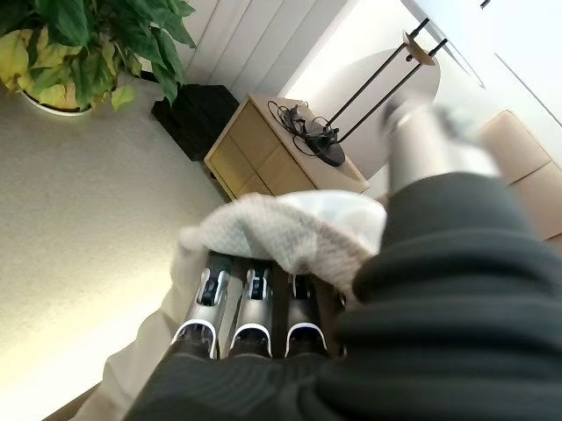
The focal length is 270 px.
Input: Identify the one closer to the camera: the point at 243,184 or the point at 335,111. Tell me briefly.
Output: The point at 243,184, I think.
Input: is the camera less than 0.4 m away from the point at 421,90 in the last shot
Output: No.
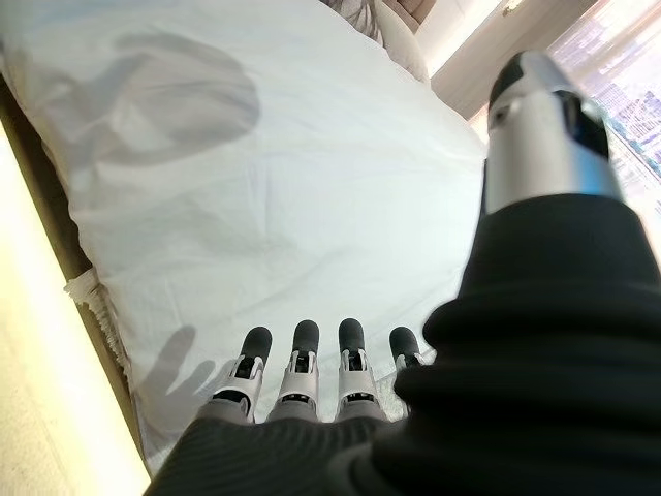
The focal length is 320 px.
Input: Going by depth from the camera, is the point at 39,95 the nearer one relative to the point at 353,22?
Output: Yes.
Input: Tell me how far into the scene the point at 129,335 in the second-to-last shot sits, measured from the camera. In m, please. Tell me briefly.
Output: I'd say 0.578 m.
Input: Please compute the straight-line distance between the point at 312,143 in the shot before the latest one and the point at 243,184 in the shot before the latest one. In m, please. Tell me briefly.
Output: Somewhere around 0.256 m.
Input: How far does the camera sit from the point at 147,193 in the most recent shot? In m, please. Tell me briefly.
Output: The camera is 0.302 m from the point at 147,193 in the most recent shot.
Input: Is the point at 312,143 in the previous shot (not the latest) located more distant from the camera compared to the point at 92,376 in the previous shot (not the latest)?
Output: Yes.
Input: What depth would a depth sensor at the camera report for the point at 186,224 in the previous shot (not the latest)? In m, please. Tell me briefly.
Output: Around 0.830 m.
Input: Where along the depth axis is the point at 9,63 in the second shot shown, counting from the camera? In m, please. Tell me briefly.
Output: Roughly 0.300 m from the viewpoint.
